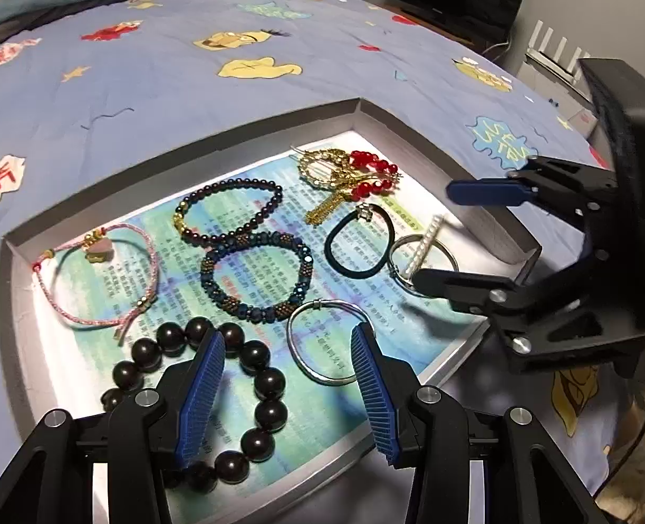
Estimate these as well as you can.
<question>Checking: how far is the shallow grey tray @ <396, 126> from my camera right now, in centimetres? A rough figure will do. Digits only.</question>
<answer>24</answer>
<question>I'd like the distance from the camera to the point at <307, 506>. Use centimetres. A rough figure will do. Digits only.</question>
<answer>11</answer>
<question>Which one is closer to the lens, the point at <491, 364> or the point at <314, 435>, in this image?</question>
<answer>point at <314, 435></answer>
<question>The point at <153, 0> or the point at <435, 201>: which one is farther away from the camera?</question>
<answer>point at <153, 0></answer>
<question>which one closer to camera, the point at <77, 156> or the point at <342, 359>?</question>
<answer>point at <342, 359></answer>
<question>How far apart are the shallow grey tray @ <396, 126> and the point at <307, 506> in real space, point to point, in centimetres? A rough figure will do. Digits only.</question>
<answer>26</answer>
